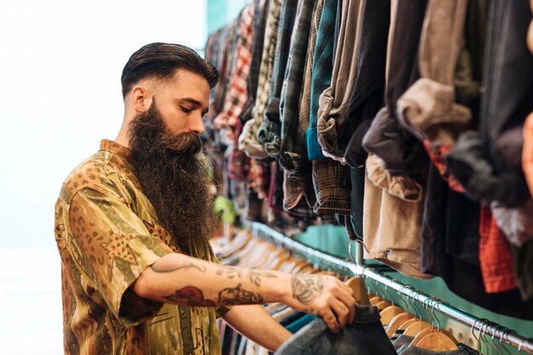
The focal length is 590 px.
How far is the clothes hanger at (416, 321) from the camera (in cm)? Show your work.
Opposite edges: (406, 296), (425, 329)
Actual span ≈ 9.9 cm
Span in the image = √((425 − 406)² + (329 − 296)²) = 38 px
Distance = focal length × actual span / span in the image = 590 × 9.9 / 38 = 153.7 cm
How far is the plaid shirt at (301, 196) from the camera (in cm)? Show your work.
Opposite edges: (299, 175), (299, 216)
Actual span ≈ 13.4 cm
Span in the image = 216 − 175 = 41 px
Distance = focal length × actual span / span in the image = 590 × 13.4 / 41 = 192.8 cm
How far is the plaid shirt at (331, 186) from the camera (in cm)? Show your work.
Opposite edges: (330, 158), (330, 214)
Actual span ≈ 15.1 cm
Span in the image = 214 − 158 = 56 px
Distance = focal length × actual span / span in the image = 590 × 15.1 / 56 = 159.1 cm
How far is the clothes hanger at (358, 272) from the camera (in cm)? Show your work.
Opposite edges: (351, 240), (359, 304)
Actual span ≈ 14.3 cm
Span in the image = √((359 − 351)² + (304 − 240)²) = 64 px
Distance = focal length × actual span / span in the image = 590 × 14.3 / 64 = 131.8 cm
